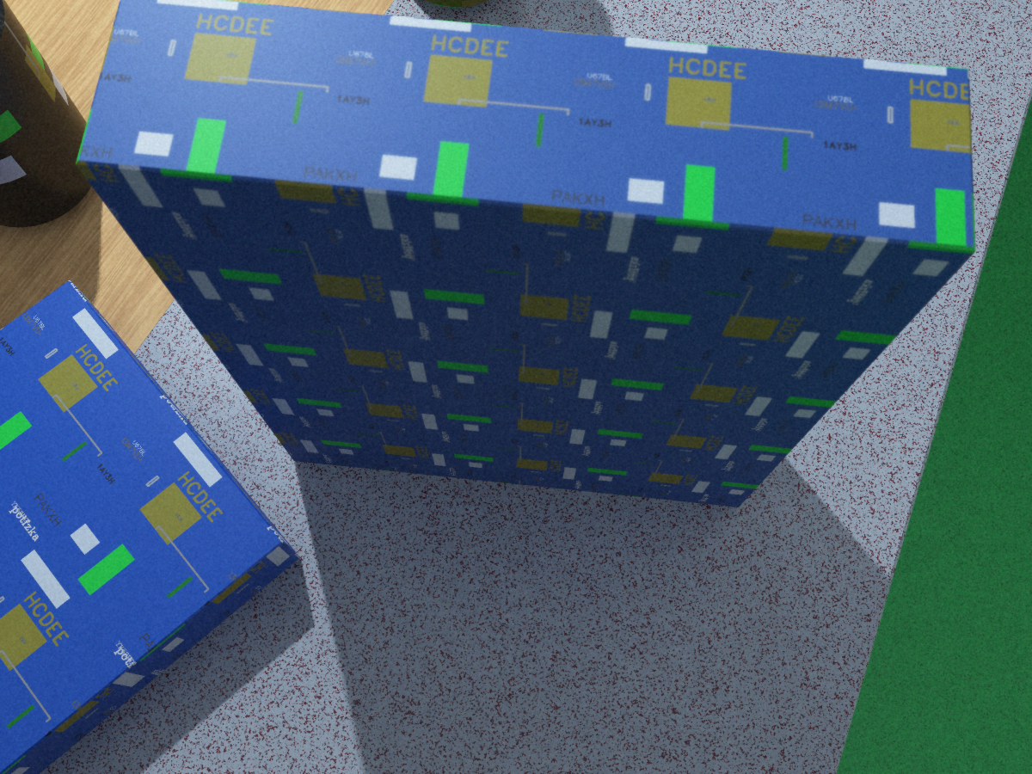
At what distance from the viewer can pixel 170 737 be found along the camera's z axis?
1.619 feet

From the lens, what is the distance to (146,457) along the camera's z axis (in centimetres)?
49.3

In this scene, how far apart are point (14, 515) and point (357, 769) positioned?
192mm

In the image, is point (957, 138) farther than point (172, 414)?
No

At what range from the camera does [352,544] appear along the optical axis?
0.523 metres

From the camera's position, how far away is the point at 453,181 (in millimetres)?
264

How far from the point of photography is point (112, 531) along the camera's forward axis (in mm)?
482

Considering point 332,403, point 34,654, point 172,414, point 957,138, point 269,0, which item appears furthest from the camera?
point 269,0

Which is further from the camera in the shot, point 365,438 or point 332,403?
point 365,438

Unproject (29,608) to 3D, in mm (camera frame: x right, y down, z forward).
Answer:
(-212, 97, 471)

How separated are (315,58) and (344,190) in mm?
39

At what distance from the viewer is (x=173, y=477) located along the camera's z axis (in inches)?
19.29

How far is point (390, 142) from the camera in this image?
268mm

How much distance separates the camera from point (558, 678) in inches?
19.80

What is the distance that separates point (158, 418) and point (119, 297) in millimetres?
98

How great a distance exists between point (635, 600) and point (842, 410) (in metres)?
0.144

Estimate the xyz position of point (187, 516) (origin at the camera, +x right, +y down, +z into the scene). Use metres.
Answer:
(-0.148, 0.058, 0.484)
